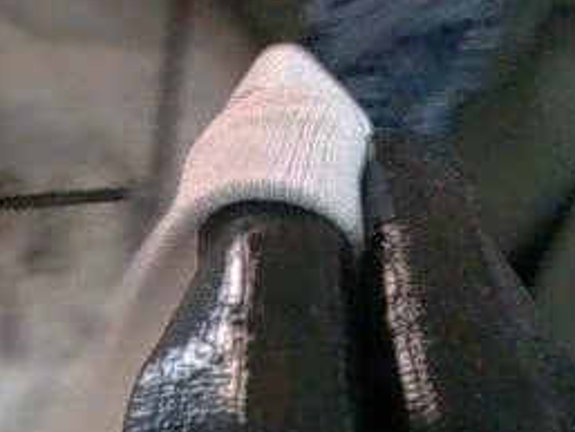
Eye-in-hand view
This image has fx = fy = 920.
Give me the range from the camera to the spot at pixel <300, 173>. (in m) Looks like 0.08 m.
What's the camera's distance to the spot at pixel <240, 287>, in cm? Somewhere near 7 cm.
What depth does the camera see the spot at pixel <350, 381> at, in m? Somewhere near 0.06 m.
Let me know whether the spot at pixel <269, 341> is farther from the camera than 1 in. yes
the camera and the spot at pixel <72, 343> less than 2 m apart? yes
